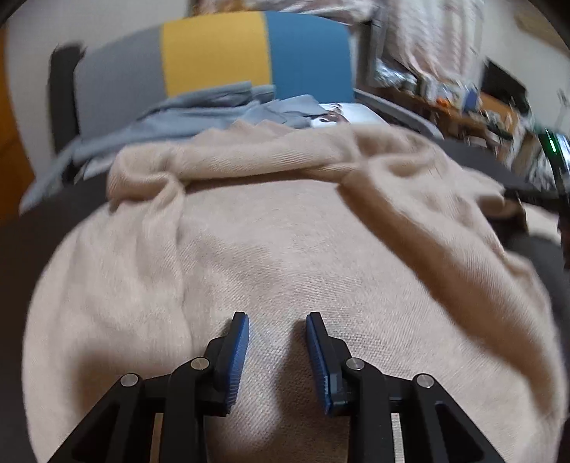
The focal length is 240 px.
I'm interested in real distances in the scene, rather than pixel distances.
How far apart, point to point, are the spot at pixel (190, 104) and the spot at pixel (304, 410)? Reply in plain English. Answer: Around 77.9 cm, point to point.
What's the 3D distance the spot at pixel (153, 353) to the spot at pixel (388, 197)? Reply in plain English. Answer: My estimate is 18.7 cm.
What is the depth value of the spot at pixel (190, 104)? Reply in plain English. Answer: Looks like 61.9 cm.
